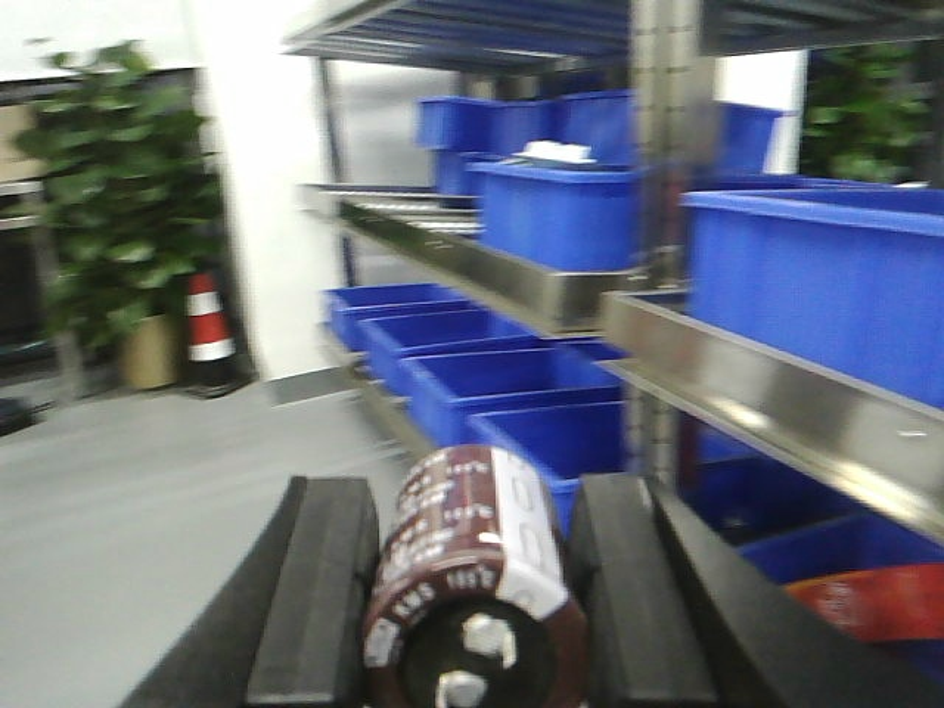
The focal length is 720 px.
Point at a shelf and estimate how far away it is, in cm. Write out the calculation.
Pixel: (767, 400)
Endpoints: (760, 449), (804, 360)
Span in pixels = √((804 - 760)² + (449 - 360)²) = 99 px
True span ≈ 10.6 cm
Distance from the camera = focal length · true span / span in pixels = 720 · 10.6 / 99 = 77.1 cm
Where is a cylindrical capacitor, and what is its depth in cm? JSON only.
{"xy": [472, 567], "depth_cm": 9.5}
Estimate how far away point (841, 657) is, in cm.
7.1
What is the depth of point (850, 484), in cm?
68.1
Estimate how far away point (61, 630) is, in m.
1.713
